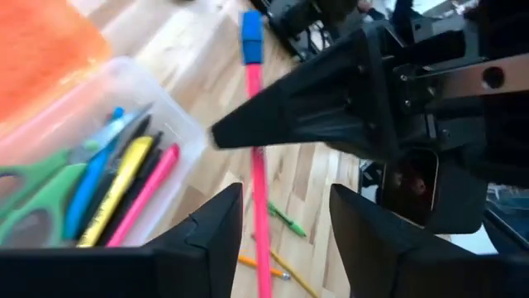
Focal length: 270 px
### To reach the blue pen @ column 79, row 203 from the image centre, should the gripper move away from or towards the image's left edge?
Towards.

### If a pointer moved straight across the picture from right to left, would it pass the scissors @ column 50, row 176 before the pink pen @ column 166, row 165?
No.

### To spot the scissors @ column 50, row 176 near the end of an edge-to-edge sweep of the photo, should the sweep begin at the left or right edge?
Right.

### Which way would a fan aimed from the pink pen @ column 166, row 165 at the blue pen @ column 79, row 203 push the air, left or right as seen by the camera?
Left.

